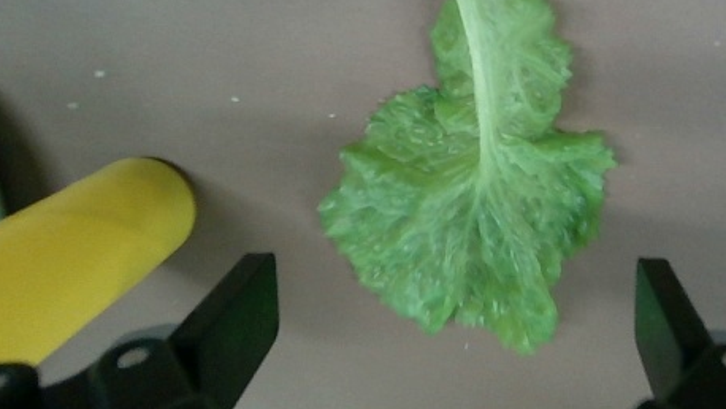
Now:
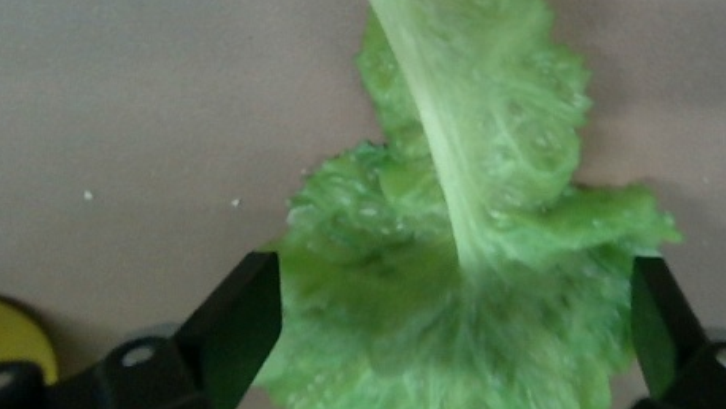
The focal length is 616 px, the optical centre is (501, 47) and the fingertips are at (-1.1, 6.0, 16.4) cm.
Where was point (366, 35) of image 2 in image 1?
[440, 17]
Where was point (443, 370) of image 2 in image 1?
[457, 234]
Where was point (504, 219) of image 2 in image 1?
[510, 139]
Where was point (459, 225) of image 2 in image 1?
[484, 137]
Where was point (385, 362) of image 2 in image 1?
[421, 225]
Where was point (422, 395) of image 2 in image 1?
[440, 252]
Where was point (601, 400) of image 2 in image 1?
[554, 271]
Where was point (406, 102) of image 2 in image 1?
[461, 60]
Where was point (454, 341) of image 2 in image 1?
[467, 214]
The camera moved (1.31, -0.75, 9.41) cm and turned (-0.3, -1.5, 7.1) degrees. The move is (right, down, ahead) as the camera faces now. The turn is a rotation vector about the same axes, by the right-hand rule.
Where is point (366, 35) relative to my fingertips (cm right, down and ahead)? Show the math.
In image 1: (440, 17)
Lens distortion: small
With the camera's turn undone = (440, 17) rotated by (0.3, 1.5, -7.1) degrees = (453, 21)
Parallax in x = 453 - 366 = 87 px
Pixels from centre = 453 - 501 = -48 px
Depth = (focal length × move right - pixels from centre × move ahead) / parallax = (616 × 1.31 - (-48) × 9.41) / 87 = (806.96 - (-451.68)) / 87 = 1258.64 / 87 = 14.5 cm
Right of the camera = (x - centre x) × depth / focal length = (366 - 501) × 14.5 / 616 = -3.2 cm
Down from the camera = (y - centre y) × depth / focal length = (35 - 47) × 14.5 / 616 = -0.3 cm
From the fingertips = (right, down, depth) - fingertips = (-3.2, -0.3, 14.5) - (-1.1, 6.0, 16.4) = (-2.1, -6.3, -1.9) cm
Between the fingers? no
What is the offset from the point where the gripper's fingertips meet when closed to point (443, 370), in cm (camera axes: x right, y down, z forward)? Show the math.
In image 1: (457, 234)
Lens distortion: small
With the camera's turn undone = (457, 234) rotated by (0.3, 1.5, -7.1) degrees = (496, 233)
Parallax in y = 233 - 370 = -137 px
Pixels from centre = 233 - 47 = 186 px
Depth = (focal length × move down - pixels from centre × move ahead) / parallax = (616 × (-0.75) - 186 × 9.41) / (-137) = (-462 - 1750.26) / (-137) = -2212.26 / (-137) = 16.1 cm
Right of the camera = (x - centre x) × depth / focal length = (443 - 501) × 16.1 / 616 = -1.5 cm
Down from the camera = (y - centre y) × depth / focal length = (370 - 47) × 16.1 / 616 = 8.4 cm
From the fingertips = (right, down, depth) - fingertips = (-1.5, 8.4, 16.1) - (-1.1, 6.0, 16.4) = (-0.4, 2.4, -0.3) cm
Between the fingers? no
